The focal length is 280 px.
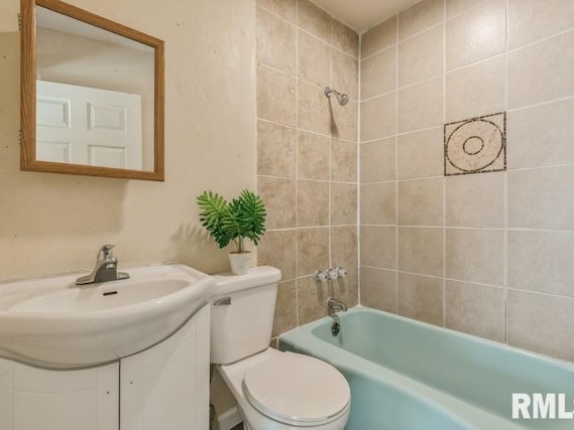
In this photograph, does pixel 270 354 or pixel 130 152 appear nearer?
pixel 130 152

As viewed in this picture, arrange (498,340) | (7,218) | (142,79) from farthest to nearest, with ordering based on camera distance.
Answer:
1. (498,340)
2. (142,79)
3. (7,218)

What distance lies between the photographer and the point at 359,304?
1.99 m

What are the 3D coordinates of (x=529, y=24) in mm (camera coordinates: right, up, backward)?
(1118, 880, -1270)

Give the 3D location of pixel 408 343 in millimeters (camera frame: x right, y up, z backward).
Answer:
(707, -753, -1634)

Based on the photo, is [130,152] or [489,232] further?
[489,232]

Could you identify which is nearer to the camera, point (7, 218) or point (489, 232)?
point (7, 218)

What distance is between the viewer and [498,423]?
2.72ft

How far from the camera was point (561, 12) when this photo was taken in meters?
1.18

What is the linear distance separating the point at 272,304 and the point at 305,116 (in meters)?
1.06

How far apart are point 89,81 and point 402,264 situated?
1.76m

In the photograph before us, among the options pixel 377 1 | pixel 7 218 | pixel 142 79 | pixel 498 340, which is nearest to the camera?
pixel 7 218

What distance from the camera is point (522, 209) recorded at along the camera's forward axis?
1.30 meters

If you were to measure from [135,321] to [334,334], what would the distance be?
51.1 inches

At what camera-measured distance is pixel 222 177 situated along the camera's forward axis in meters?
1.37

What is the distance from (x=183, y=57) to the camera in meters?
1.23

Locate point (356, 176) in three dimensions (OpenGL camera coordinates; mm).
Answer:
(489, 268, -1975)

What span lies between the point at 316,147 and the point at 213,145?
0.65 m

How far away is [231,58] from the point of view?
1386mm

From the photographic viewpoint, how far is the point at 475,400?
135 centimetres

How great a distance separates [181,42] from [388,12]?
4.33 feet

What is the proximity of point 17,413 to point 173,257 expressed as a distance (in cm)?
62

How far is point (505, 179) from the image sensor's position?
134 centimetres
